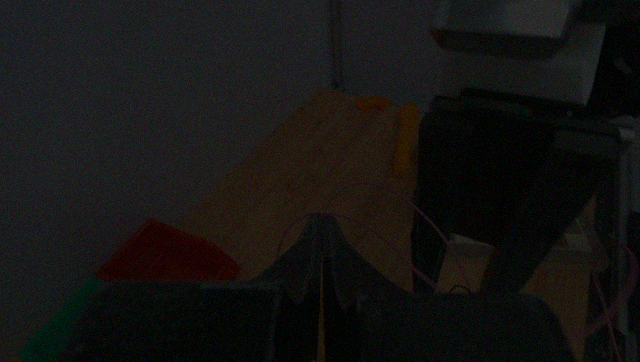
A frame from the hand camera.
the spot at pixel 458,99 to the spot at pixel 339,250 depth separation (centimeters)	4.8
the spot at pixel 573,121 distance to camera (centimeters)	12.7
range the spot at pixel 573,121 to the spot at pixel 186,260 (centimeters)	60.2
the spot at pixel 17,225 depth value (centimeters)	42.2
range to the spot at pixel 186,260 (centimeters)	58.8
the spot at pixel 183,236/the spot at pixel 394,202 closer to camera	spot at pixel 183,236
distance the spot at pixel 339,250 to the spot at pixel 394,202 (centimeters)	57.5
